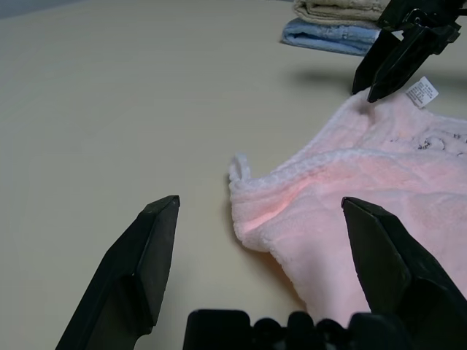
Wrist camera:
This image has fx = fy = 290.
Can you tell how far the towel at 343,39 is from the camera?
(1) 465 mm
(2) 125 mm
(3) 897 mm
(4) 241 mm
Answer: (1)
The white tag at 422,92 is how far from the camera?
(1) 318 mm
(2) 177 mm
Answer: (1)
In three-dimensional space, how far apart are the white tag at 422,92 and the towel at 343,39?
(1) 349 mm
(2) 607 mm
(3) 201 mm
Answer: (3)
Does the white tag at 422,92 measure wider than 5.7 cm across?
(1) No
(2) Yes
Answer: (1)
